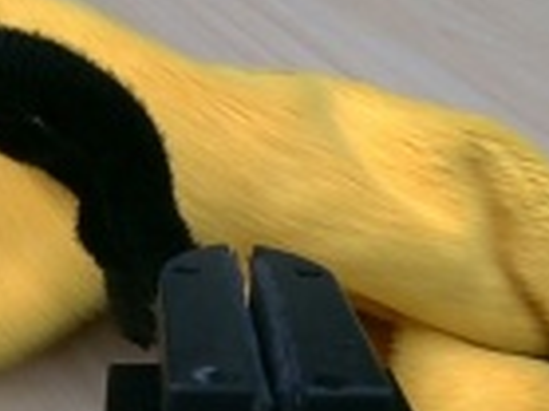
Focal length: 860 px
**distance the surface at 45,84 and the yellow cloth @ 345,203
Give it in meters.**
0.085

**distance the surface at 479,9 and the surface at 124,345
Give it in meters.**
0.214

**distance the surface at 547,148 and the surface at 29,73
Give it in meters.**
0.233

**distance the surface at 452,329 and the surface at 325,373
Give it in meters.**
0.114

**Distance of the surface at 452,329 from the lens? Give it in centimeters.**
18.6

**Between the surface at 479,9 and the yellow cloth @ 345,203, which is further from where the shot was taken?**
surface at 479,9

